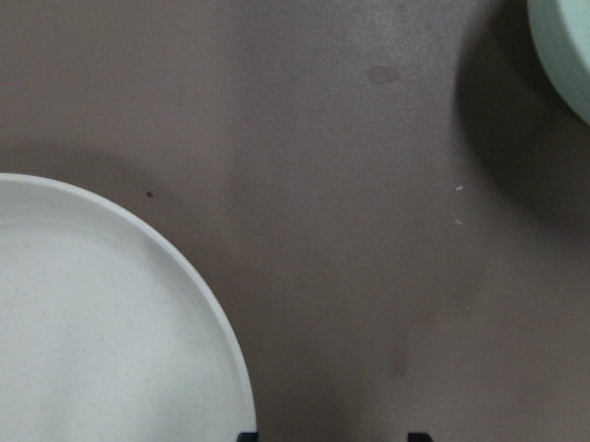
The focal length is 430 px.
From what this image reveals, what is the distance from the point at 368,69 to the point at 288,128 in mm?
42

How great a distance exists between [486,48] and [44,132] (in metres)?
0.194

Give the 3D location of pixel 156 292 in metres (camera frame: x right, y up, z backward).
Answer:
(-0.060, -0.031, -0.184)

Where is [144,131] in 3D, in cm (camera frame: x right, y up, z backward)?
(-6.6, 3.9, -18.6)

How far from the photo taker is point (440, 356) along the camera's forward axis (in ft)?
0.588

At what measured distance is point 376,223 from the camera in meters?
0.180

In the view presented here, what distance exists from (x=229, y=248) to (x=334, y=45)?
3.83 inches

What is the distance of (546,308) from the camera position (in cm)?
17.6

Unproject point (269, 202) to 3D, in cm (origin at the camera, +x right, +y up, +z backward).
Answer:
(-1.1, 0.8, -18.3)

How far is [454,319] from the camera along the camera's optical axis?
179 mm

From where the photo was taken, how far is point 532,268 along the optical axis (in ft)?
0.577

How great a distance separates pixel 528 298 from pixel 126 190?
177 mm

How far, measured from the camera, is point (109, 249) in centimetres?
18.5

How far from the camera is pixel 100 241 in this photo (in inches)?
7.27

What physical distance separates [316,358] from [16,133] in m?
0.167

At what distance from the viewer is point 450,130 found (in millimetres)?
177

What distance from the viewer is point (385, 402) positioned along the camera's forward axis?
18.1cm

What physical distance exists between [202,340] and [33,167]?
108 millimetres
